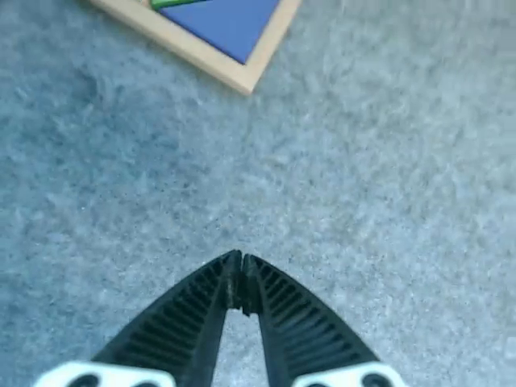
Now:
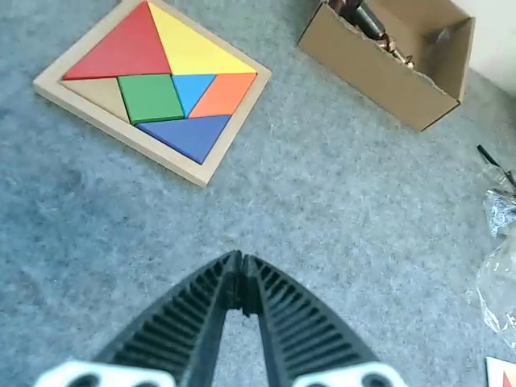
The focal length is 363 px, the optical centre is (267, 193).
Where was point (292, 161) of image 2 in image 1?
[368, 54]
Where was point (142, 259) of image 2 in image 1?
[175, 185]
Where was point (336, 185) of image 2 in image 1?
[425, 88]
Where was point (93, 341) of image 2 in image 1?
[127, 273]
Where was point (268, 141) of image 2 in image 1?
[337, 25]
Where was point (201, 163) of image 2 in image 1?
[243, 62]
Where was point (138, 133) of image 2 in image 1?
[162, 22]
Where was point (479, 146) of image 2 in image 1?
out of view
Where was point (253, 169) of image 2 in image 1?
[313, 68]
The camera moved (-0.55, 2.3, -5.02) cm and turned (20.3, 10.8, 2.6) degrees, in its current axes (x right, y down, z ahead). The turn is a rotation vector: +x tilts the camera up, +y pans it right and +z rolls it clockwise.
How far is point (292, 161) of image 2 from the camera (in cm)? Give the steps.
Match in image 1: (368, 54)
Lens distortion: small
Without the rotation = (368, 54) rotated by (-20.3, -10.8, -2.6) degrees = (289, 189)
Parallax in y = 189 - 161 = 28 px
Pixels from centre = 189 - 193 = -4 px
Depth = (focal length * move down - pixels from centre * move ahead) / parallax = (363 * 2.3 - (-4) * (-5.02)) / 28 = (834.9 - 20.08) / 28 = 814.82 / 28 = 29.1 cm
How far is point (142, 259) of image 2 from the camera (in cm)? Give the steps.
Match in image 1: (175, 185)
Lens distortion: small
Without the rotation = (175, 185) rotated by (-20.3, -10.8, -2.6) degrees = (91, 330)
Parallax in y = 330 - 259 = 71 px
Pixels from centre = 330 - 193 = 137 px
Depth = (focal length * move down - pixels from centre * move ahead) / parallax = (363 * 2.3 - 137 * (-5.02)) / 71 = (834.9 - (-687.74)) / 71 = 1522.64 / 71 = 21.4 cm
